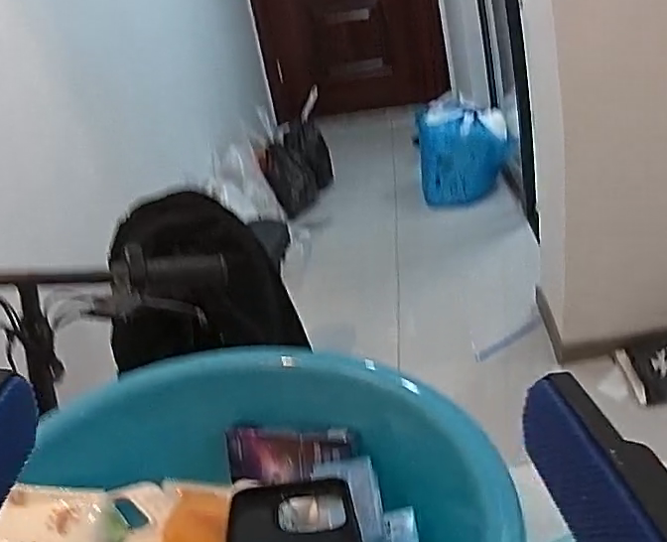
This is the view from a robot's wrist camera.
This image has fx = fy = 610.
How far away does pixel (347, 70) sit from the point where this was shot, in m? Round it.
~3.8 metres.
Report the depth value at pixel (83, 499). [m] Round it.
~0.3 metres.
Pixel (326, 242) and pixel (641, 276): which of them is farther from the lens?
Pixel (326, 242).
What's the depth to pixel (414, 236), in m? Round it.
~2.4 metres.
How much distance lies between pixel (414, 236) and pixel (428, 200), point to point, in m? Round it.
~0.3 metres.
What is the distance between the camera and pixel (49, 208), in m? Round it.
~1.4 metres.
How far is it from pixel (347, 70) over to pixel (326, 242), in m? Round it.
~1.8 metres.
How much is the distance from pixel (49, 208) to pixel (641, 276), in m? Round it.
~1.5 metres.
